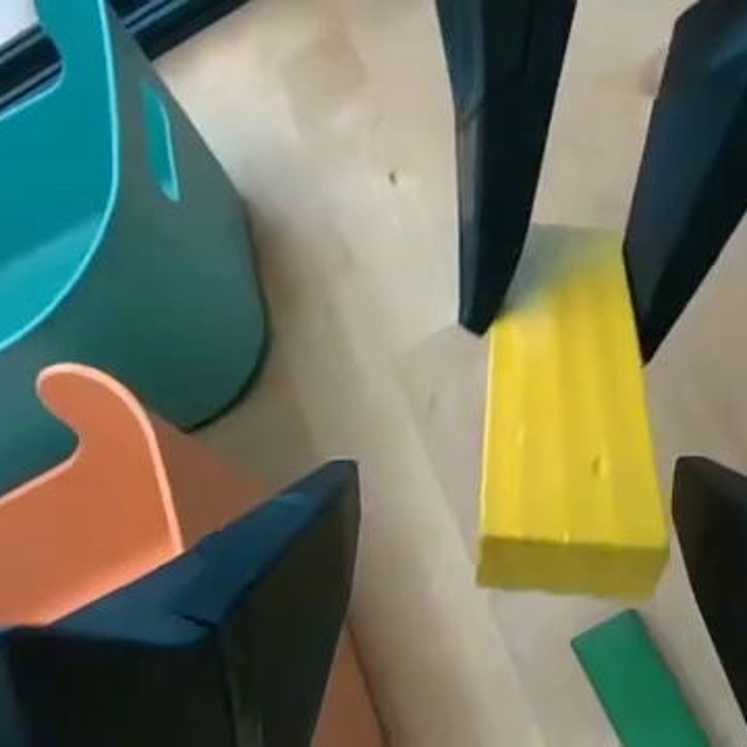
Width across the yellow block at (571, 536), please. -> 0.022 m.
Which is at less depth: the green block at (617, 654) or the yellow block at (571, 536)? -> The yellow block.
